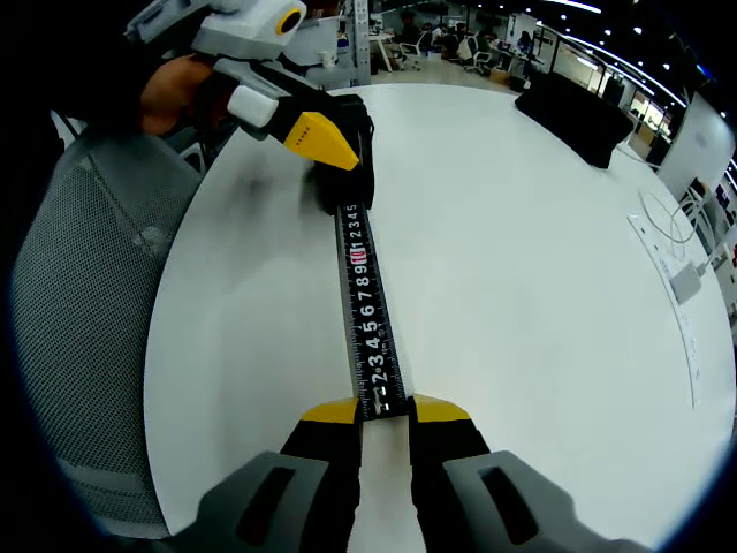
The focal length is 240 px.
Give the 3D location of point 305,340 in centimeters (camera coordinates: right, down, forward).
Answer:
(-4.4, 3.5, 14.1)

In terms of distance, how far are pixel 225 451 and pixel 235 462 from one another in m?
0.010

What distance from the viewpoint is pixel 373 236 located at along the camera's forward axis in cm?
17.8

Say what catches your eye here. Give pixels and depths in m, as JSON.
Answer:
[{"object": "blade", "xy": [366, 312], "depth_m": 0.134}]

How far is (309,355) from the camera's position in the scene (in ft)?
0.448

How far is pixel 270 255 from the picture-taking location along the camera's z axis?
17.5 cm

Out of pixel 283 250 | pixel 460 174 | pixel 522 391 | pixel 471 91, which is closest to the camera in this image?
pixel 522 391

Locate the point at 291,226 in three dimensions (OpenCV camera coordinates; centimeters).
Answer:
(-7.0, -4.6, 18.9)

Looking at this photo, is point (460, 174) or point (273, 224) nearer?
point (273, 224)

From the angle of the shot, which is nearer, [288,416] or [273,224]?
[288,416]

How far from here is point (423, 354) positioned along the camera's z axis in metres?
0.135

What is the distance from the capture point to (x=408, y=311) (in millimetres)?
148

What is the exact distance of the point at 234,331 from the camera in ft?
0.477

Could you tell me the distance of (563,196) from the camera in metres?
0.204

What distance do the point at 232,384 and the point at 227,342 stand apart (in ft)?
0.096

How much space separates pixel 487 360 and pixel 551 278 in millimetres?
88

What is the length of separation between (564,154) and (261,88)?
0.402m

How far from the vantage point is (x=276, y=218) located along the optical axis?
0.195m
